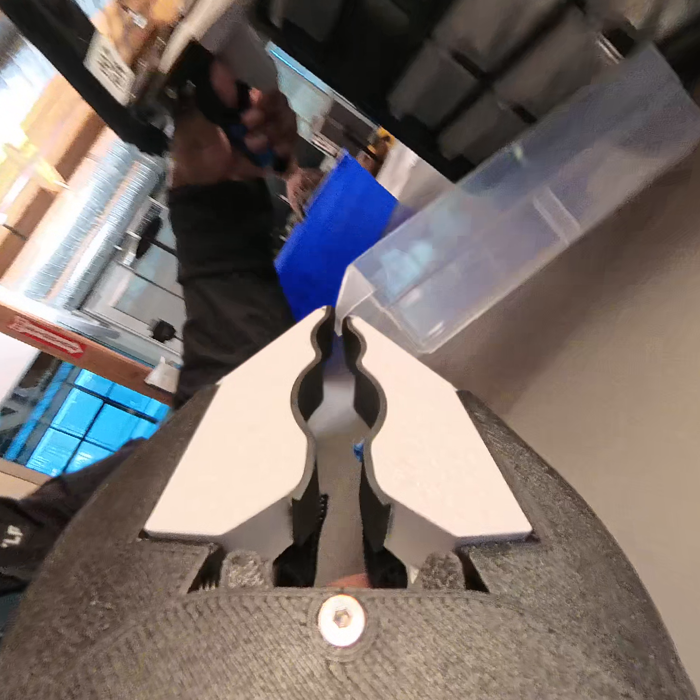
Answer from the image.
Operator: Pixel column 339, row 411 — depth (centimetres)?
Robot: The depth is 36.2 cm.
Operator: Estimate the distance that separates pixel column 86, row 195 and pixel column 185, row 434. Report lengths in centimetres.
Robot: Looks like 514.2 cm.
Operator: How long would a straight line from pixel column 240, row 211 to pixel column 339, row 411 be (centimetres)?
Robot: Close to 20.1 cm.
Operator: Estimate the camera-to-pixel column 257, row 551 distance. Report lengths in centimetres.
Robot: 6.8 cm.
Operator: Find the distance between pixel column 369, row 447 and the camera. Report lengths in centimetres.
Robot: About 8.1 cm.
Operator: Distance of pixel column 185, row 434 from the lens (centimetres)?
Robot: That's 8.1 cm.
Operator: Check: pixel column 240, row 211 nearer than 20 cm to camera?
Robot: no
